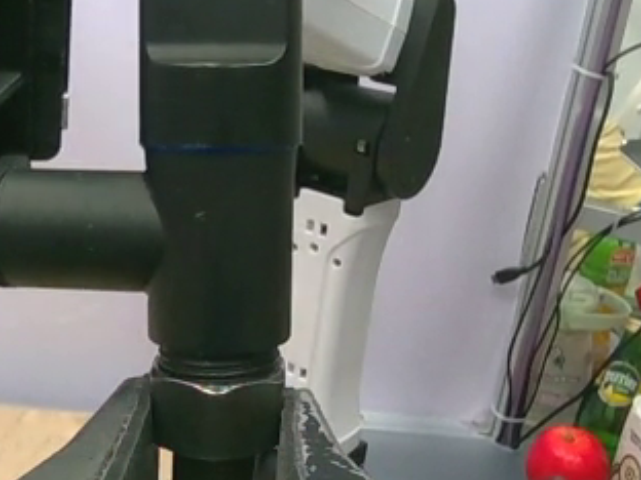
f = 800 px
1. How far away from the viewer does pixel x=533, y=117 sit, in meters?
0.840 m, roughly.
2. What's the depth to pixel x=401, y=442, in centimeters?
The depth is 88.7 cm.
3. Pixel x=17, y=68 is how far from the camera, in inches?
It's about 7.4 in away.
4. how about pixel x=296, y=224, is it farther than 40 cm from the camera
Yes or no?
yes
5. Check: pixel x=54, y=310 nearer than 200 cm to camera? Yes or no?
yes
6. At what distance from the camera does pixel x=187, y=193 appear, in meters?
It's 0.124 m away.
